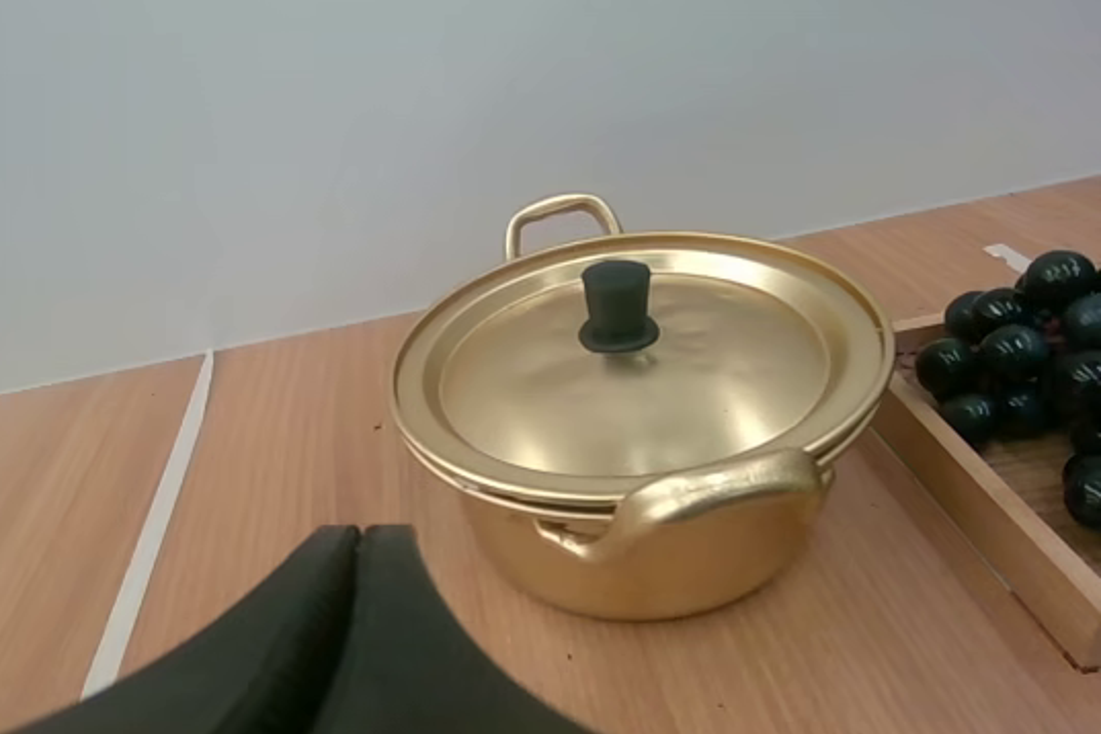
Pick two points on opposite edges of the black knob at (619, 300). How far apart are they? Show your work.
Physical size ≈ 3.1 cm
Edges: (619, 261), (619, 351)
Apparent size = 351 - 261 = 90 px
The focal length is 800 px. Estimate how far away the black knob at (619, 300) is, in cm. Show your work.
Depth = focal length · physical size / apparent size = 800 · 3.1 / 90 = 27.6 cm
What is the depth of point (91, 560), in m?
0.354
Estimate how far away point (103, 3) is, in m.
0.393
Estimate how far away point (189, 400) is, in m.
0.459
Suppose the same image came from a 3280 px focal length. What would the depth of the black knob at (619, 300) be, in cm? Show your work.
Depth = focal length · physical size / apparent size = 3280 · 3.1 / 90 = 113.0 cm
